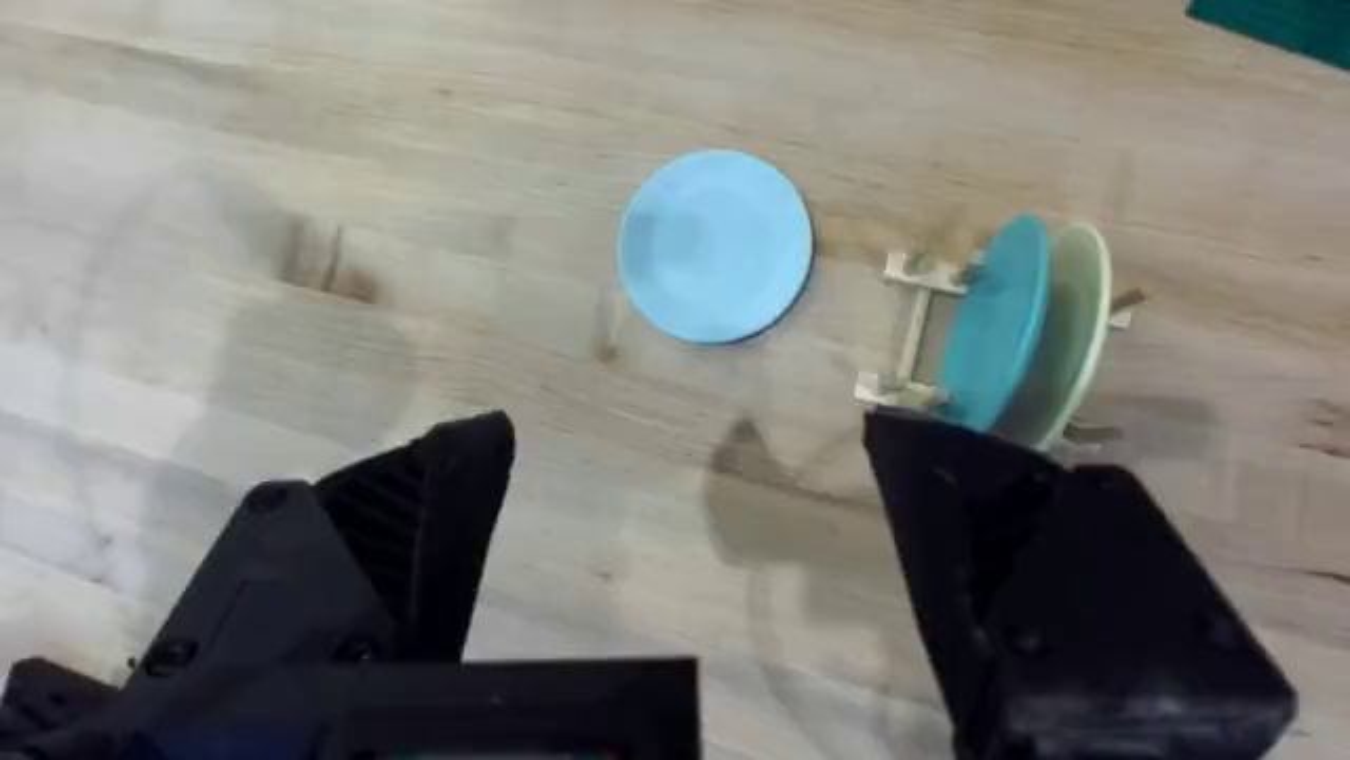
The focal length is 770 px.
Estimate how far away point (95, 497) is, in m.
0.53
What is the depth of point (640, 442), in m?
0.46
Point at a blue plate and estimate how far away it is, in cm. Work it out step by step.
Pixel: (714, 231)
Opposite edges: (715, 150), (715, 343)
Span in pixels = 343 - 150 = 193 px
Physical span ≈ 11.4 cm
Distance = focal length · physical span / span in pixels = 770 · 11.4 / 193 = 45.5 cm
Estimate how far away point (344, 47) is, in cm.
52.3
